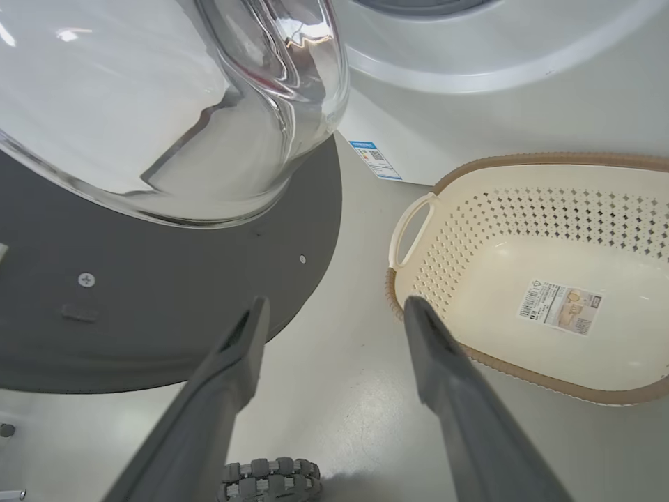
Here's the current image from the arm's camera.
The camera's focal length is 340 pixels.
Point to the basket, then give the depth in m. 577,159, 0.346 m
depth from camera for the spot at 456,93 I'd estimate 0.381 m.
Work out which of the spot at 376,360 and the spot at 610,380 is closer to the camera. Going with the spot at 610,380.
